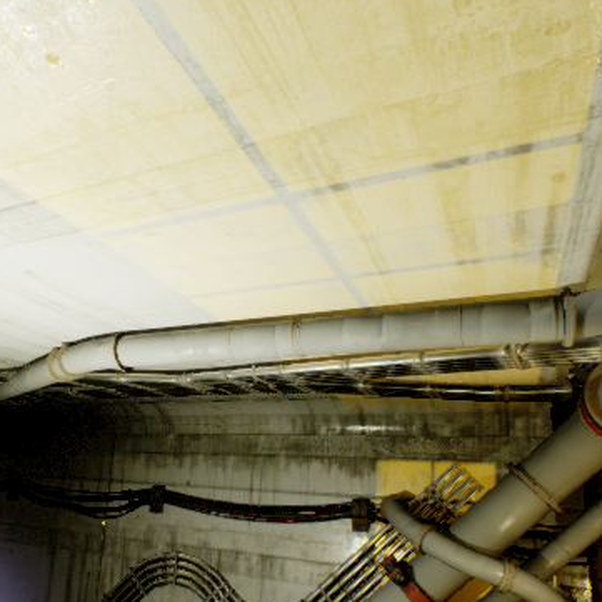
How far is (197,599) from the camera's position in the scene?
658 cm

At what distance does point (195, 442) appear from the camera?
292 inches

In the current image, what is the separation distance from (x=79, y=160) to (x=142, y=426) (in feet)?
21.0

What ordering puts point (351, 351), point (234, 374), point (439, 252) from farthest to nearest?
point (234, 374), point (351, 351), point (439, 252)

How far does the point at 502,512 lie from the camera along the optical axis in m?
5.21

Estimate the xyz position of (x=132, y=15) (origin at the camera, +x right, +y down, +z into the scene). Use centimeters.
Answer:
(-46, -74, 151)

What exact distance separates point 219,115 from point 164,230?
88 centimetres

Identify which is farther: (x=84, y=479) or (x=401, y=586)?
(x=84, y=479)

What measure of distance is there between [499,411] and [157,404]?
449cm

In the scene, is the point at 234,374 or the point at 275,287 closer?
the point at 275,287

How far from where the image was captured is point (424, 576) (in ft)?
17.1

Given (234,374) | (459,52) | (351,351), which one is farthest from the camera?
(234,374)

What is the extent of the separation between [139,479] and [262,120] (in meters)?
6.91

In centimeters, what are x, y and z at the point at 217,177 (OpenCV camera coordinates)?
(-34, -47, 219)

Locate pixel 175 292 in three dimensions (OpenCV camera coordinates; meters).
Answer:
(-0.80, -0.04, 3.35)

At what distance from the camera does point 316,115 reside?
6.15ft

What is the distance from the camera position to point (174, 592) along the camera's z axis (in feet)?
22.0

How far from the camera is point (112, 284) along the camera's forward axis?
3246 mm

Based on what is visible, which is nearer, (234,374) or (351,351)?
(351,351)

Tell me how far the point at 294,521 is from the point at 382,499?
1.24m

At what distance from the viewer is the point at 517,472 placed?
528 cm

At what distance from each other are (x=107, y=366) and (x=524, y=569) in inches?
178

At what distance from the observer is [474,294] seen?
3.29 meters
